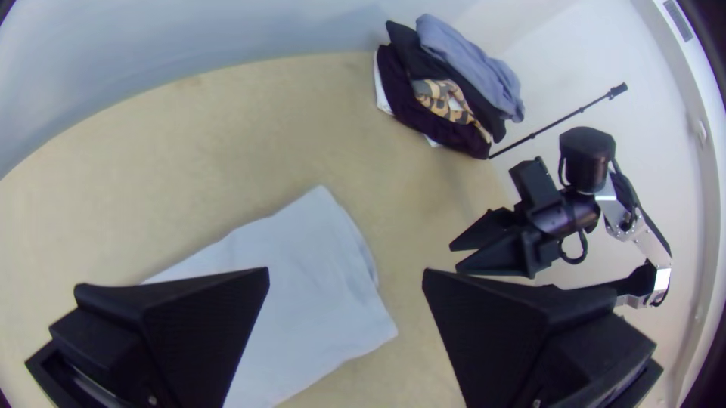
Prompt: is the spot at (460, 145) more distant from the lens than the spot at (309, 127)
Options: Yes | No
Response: Yes

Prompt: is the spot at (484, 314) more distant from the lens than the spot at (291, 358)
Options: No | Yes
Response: No

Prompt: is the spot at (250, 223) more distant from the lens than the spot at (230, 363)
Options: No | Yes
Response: Yes

